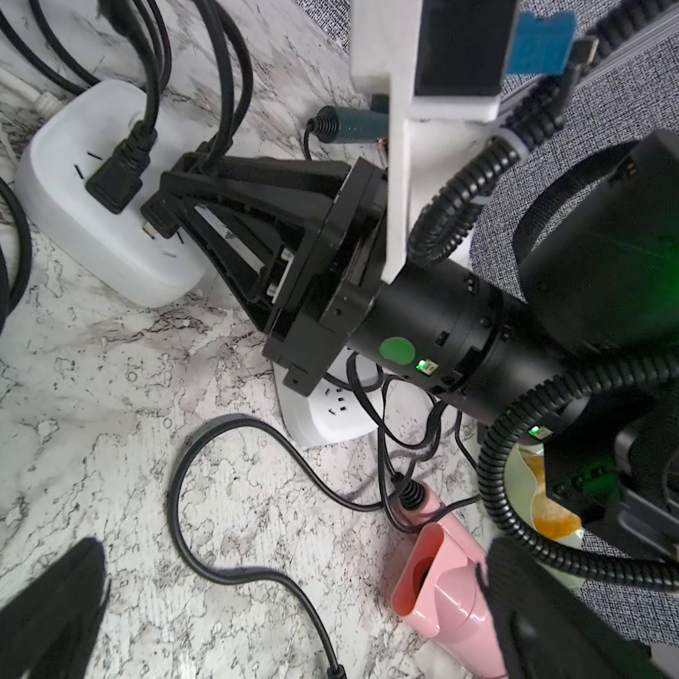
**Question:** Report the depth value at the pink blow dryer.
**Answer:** 292 millimeters

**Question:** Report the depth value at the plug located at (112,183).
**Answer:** 182 millimeters

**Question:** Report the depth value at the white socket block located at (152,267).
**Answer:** 195 millimeters

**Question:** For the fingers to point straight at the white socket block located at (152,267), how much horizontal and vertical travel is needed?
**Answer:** left by 66 millimeters; up by 27 millimeters

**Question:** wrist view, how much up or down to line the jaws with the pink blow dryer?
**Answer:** down by 208 millimeters

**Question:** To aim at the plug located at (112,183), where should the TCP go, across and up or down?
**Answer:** left by 80 millimeters; up by 63 millimeters

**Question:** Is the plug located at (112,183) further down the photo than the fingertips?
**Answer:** no

